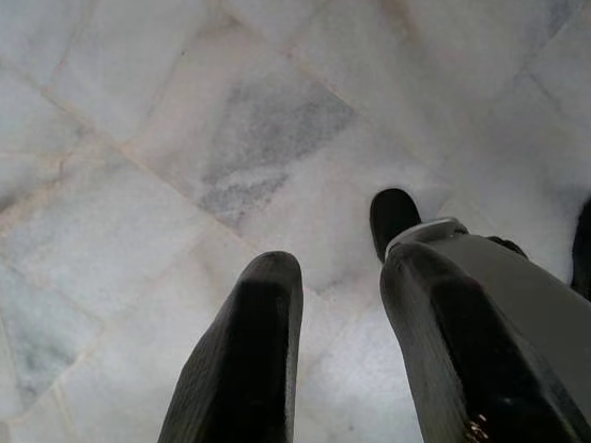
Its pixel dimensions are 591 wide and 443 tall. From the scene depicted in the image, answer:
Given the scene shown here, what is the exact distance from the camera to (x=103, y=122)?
0.66 m

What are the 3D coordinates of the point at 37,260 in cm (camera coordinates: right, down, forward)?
(-40.1, 6.2, 68.6)

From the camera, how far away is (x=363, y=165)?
2.082 feet

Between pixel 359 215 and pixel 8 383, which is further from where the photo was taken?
pixel 8 383

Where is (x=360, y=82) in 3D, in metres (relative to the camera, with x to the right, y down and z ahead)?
(0.094, -0.201, 0.628)

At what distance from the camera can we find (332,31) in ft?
2.06

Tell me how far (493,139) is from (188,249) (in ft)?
1.57

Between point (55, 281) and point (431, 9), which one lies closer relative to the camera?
point (431, 9)

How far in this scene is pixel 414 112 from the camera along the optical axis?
62.5 cm

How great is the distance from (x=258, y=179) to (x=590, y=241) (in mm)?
486

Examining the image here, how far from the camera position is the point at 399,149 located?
63.0cm

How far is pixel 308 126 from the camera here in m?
0.64

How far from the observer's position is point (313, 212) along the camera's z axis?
0.64 m

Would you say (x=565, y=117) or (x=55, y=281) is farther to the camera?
(x=55, y=281)

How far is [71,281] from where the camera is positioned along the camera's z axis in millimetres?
683

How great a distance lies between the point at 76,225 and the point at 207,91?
0.947 feet

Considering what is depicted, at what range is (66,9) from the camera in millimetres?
658

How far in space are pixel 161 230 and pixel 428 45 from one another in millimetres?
476

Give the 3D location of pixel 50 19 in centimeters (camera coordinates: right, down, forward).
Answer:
(-36.2, -29.9, 66.1)

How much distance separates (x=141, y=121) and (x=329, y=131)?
28.0cm

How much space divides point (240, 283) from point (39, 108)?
2.373ft
